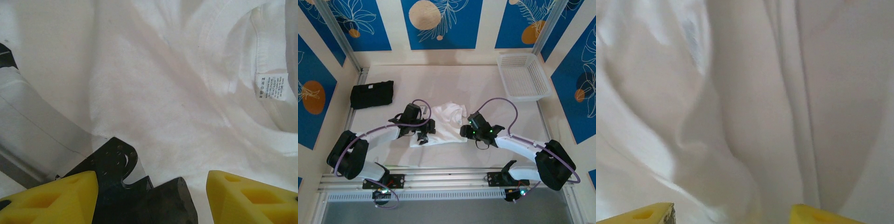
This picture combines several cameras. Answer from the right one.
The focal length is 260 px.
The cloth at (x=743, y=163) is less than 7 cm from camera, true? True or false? false
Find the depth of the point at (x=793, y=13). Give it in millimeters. 132
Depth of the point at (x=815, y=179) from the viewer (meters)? 0.125
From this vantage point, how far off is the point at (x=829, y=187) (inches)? 4.8
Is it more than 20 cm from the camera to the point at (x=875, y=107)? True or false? false
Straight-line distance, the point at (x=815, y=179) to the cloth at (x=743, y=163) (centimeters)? 3.7
